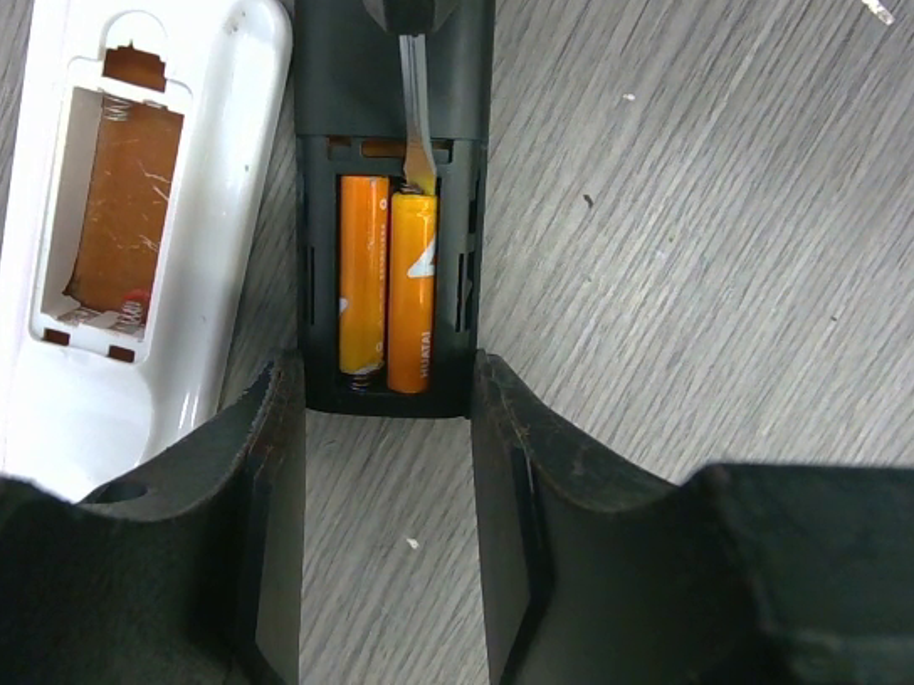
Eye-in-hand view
### If you stuck a marker halfway between the black remote seen at (392, 66) and the white remote seen at (123, 215), which side of the marker would the white remote seen at (123, 215) be on, right or left?
Left

### If a zoomed-in crop is centered on the white remote seen at (123, 215) and I want it on the black remote seen at (392, 66) instead, which way do I slide the crop, left or right?
Right

